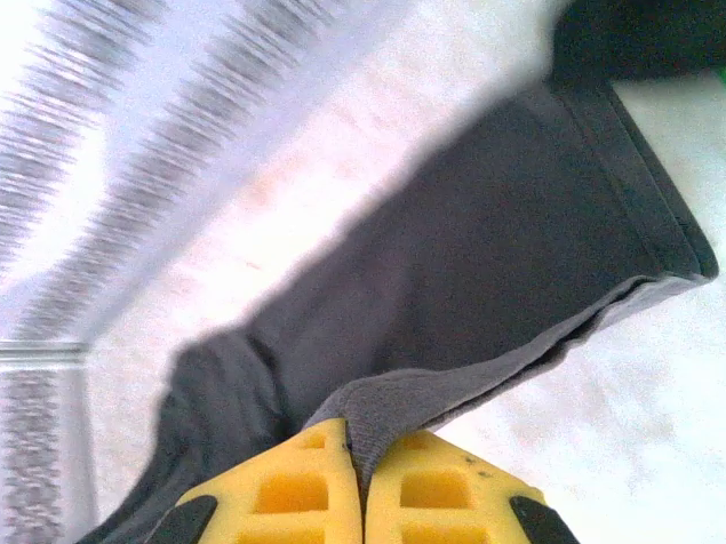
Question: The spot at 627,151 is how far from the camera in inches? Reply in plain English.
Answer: Approximately 11.8 inches.

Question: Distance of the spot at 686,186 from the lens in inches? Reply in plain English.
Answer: Roughly 10.9 inches.

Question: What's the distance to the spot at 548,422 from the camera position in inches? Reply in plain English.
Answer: Around 12.2 inches.

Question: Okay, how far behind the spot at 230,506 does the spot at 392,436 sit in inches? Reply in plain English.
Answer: 0.8 inches.

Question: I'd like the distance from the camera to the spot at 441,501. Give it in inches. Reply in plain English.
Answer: Its depth is about 2.8 inches.

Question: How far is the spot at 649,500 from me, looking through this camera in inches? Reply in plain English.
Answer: It's about 10.5 inches away.

